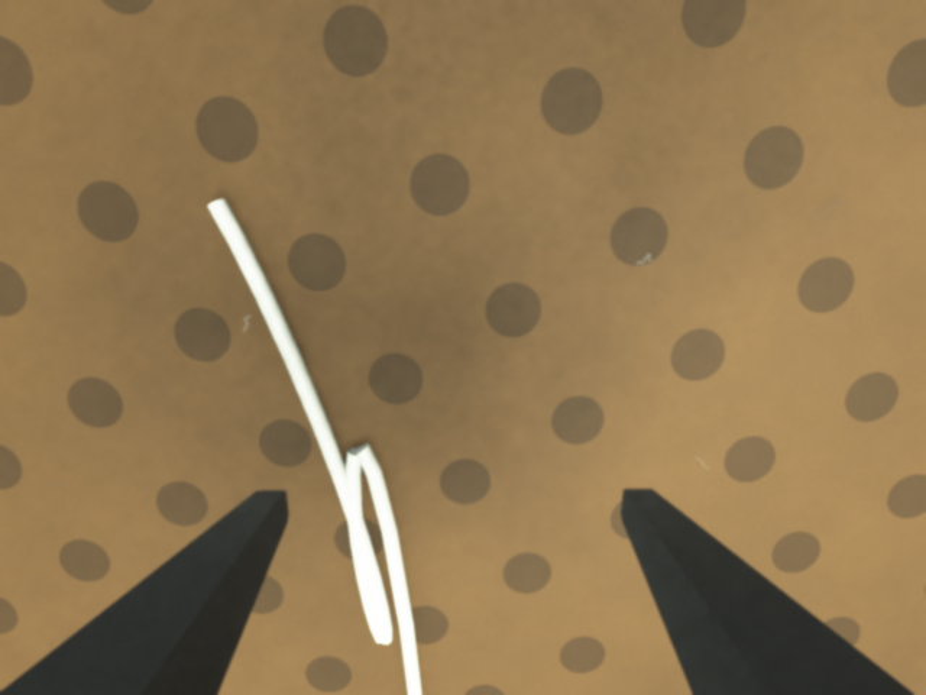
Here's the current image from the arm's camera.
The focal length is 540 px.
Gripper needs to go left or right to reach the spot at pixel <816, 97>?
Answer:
right
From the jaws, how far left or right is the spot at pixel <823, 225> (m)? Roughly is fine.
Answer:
right 0.13
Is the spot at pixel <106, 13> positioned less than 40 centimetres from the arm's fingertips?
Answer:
Yes
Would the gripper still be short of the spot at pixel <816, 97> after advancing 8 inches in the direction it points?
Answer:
No
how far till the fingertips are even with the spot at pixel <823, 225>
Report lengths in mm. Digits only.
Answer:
89
